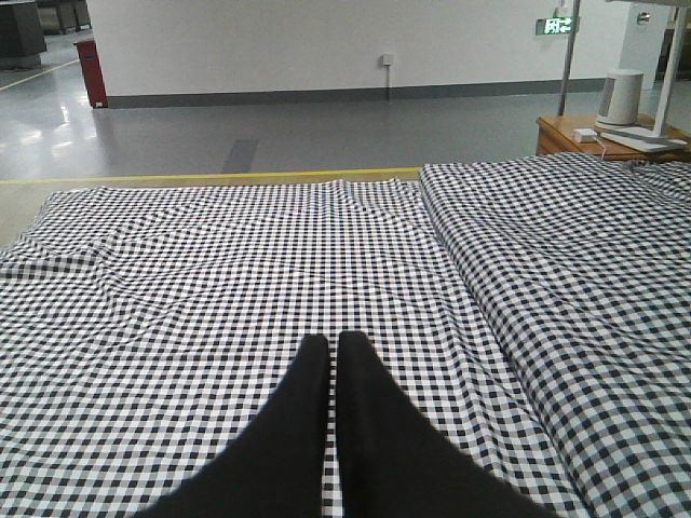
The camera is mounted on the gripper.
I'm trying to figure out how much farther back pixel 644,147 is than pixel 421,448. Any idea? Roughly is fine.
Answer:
1.6 meters.
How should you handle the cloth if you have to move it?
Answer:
Pinch an edge and lift gently.
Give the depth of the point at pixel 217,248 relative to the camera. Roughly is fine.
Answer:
1.2 meters.
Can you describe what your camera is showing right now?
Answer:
My dark gripper is pointing out over a wide checked cloth, with a grey floor, a white wall and a lit green sign in the background.
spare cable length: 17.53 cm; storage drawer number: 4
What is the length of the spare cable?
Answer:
17.53 cm
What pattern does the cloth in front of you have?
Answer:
It has a small black-and-white checked pattern.
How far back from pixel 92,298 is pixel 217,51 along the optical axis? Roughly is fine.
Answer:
3.6 meters.
